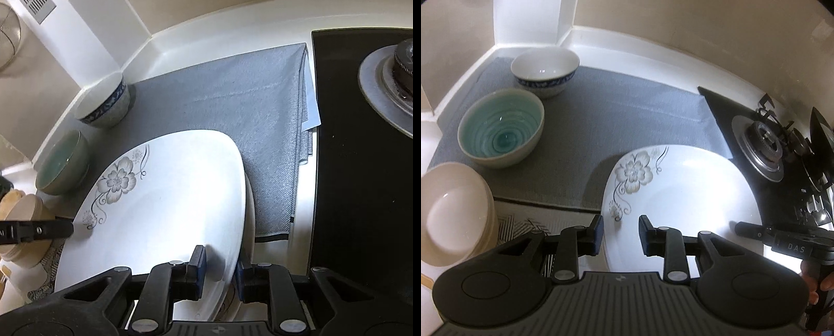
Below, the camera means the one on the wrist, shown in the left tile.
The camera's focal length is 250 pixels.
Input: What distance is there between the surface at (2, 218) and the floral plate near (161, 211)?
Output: Around 0.549 m.
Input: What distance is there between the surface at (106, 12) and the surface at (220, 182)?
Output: Around 0.472 m.
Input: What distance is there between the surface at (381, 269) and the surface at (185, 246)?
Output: Around 0.142 m.
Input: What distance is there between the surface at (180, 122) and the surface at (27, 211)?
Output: Around 0.273 m.
